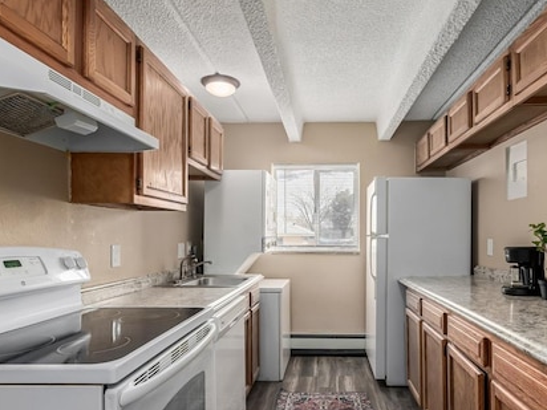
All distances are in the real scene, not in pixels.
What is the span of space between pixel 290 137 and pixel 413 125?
4.34 ft

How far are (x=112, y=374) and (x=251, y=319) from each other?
2.15m

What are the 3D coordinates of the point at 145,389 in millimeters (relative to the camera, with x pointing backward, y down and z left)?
(-1073, 483, 330)

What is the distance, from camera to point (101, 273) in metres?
2.24

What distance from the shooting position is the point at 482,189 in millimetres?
3148

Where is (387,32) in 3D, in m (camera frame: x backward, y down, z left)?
(-2.51, -1.06, -0.71)

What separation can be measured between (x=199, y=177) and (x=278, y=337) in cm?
150

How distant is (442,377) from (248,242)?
193 cm

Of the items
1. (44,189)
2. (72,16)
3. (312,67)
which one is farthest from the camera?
(312,67)

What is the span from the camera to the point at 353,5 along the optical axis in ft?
7.37

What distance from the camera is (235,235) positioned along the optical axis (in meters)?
3.55

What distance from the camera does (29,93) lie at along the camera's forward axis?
1.22m

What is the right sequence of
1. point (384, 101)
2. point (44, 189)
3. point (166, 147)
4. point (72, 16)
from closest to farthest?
point (72, 16)
point (44, 189)
point (166, 147)
point (384, 101)

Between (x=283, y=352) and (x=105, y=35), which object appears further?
(x=283, y=352)

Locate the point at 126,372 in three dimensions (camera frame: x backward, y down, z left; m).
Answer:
(-1.06, 0.43, 0.37)

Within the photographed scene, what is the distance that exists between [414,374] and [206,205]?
2171 mm

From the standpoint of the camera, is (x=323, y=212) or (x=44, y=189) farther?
(x=323, y=212)

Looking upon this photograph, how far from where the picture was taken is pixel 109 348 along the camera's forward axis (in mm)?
1206

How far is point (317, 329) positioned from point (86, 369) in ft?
11.5

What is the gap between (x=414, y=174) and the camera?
423 cm

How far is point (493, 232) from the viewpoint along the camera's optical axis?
2.90 meters

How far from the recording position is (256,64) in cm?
300
